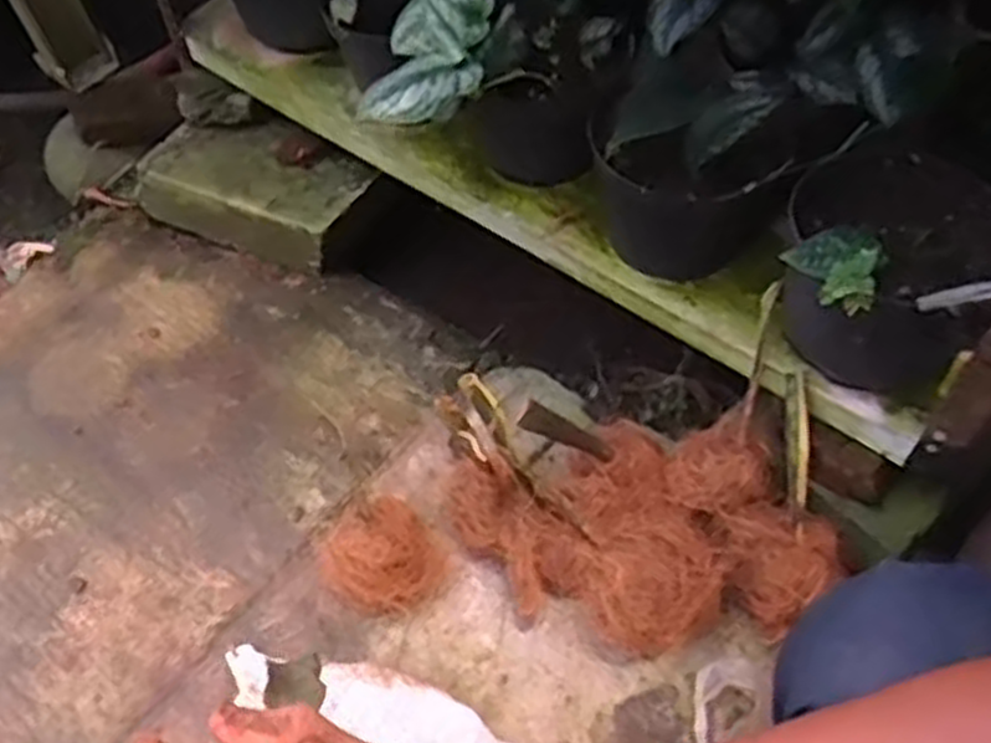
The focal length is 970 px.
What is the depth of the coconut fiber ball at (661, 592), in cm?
85.5
